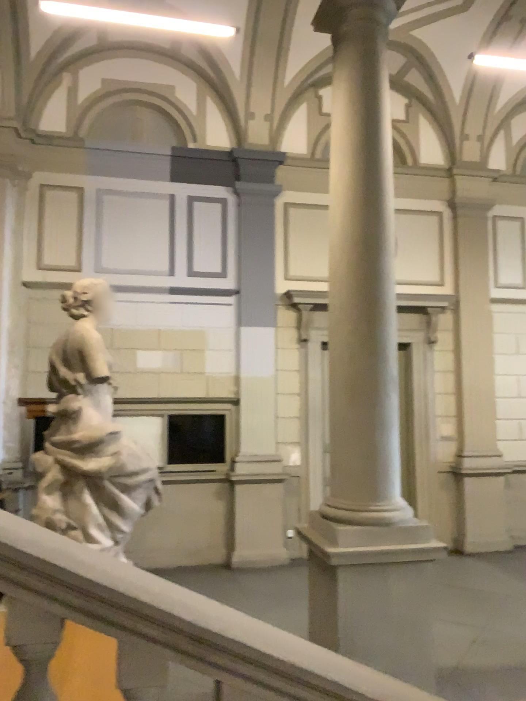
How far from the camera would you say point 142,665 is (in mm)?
1560

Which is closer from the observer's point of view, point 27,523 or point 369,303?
point 27,523

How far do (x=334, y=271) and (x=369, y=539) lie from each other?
1987 mm

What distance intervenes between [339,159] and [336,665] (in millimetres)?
3853

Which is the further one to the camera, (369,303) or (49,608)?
(369,303)

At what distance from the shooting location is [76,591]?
1458mm

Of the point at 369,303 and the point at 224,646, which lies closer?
the point at 224,646

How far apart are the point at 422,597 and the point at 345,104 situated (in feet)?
12.3

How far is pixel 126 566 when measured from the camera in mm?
1637

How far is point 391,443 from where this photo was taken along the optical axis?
173 inches

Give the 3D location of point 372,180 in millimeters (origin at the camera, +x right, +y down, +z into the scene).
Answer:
(844, -1306, 4570)

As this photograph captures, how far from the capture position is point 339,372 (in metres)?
4.45

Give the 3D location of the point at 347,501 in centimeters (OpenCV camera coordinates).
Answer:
(62, 113, 436)

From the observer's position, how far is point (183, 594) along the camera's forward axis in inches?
64.9

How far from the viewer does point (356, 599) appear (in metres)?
4.12

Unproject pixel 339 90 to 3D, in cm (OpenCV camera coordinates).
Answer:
(60, -206, 469)

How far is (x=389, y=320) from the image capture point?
4.48 meters

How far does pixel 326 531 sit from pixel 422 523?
71 cm

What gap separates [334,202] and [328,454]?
195 cm

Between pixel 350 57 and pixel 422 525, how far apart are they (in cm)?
362

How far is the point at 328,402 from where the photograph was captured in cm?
447
